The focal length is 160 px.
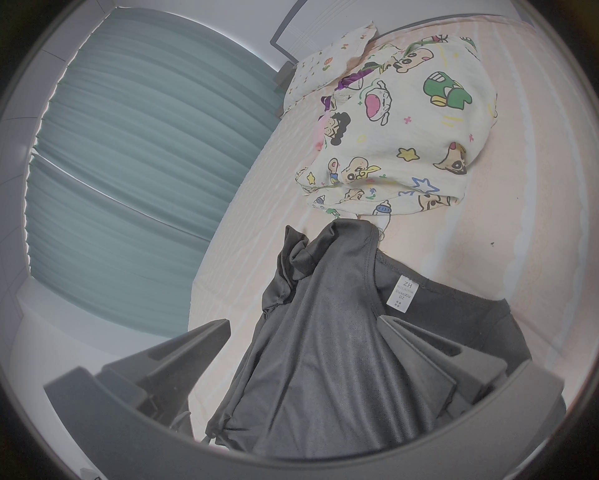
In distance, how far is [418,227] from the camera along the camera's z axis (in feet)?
0.498

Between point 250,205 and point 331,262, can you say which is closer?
point 331,262

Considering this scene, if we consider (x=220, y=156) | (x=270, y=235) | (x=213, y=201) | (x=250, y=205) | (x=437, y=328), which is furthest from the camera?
(x=213, y=201)

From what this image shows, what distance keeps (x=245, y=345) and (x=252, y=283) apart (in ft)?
0.472

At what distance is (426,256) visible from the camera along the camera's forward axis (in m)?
0.136

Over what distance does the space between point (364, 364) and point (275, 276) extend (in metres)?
0.190

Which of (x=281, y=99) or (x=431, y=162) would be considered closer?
(x=431, y=162)

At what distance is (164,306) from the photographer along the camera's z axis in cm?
147.3

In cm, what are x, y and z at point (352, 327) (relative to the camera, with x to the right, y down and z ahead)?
(5.8, 9.6, 16.1)

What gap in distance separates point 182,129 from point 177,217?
75.5 cm

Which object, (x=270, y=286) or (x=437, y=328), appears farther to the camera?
(x=270, y=286)

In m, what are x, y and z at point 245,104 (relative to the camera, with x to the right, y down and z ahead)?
(-0.464, -1.180, 1.110)

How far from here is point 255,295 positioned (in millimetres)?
346

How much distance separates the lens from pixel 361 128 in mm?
159

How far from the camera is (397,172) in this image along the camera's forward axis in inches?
5.80

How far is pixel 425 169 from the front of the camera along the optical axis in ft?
0.428

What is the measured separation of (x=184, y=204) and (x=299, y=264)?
4.775ft

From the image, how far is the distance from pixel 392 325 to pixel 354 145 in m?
0.187

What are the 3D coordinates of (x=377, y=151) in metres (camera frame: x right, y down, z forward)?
(0.085, -0.096, 0.152)

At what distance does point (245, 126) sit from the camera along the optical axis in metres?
1.194

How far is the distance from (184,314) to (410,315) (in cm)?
231.2

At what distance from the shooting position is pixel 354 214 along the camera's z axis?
213mm

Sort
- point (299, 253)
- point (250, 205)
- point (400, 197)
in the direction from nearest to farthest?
point (400, 197)
point (299, 253)
point (250, 205)
